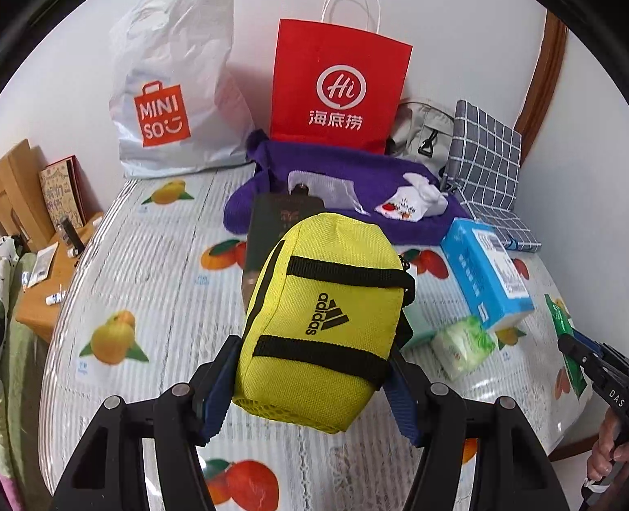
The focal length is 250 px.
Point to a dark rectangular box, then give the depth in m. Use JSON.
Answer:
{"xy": [272, 221], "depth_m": 0.239}

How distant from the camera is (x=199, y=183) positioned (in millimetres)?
365

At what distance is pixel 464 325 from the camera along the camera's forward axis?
234 millimetres

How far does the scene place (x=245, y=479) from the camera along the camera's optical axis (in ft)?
0.43

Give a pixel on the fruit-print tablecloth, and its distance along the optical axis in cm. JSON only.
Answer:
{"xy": [150, 287], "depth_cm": 23.5}

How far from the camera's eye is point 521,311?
0.23 meters

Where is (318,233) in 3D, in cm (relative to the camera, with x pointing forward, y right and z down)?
(12.1, 0.2, -1.1)

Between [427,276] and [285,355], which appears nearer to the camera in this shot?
[285,355]

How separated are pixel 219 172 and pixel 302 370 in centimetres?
39.6

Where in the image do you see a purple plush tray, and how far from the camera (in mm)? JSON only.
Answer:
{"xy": [365, 188], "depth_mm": 418}

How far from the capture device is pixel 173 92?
247 mm

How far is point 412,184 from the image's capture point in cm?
39.0

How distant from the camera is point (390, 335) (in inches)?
3.72

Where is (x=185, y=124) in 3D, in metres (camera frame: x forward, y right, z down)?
(0.291, -0.183, -0.194)

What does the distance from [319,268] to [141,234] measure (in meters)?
0.30

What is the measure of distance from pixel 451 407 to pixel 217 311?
22.5 cm

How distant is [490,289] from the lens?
0.24 meters

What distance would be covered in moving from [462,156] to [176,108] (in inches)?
19.44

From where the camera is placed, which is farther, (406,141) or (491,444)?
(406,141)

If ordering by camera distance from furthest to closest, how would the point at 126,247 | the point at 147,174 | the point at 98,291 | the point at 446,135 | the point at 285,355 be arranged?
the point at 446,135 > the point at 147,174 > the point at 126,247 > the point at 98,291 > the point at 285,355
